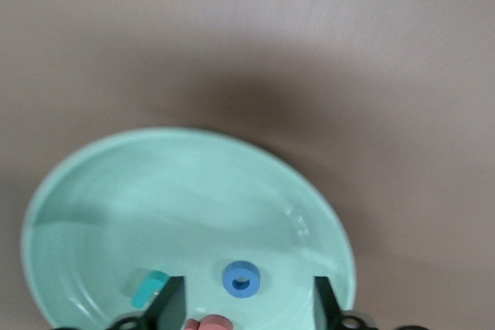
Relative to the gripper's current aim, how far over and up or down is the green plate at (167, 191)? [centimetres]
left 5.1, up 4.6
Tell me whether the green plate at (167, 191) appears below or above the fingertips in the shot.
above
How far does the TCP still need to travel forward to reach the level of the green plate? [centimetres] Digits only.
3.5
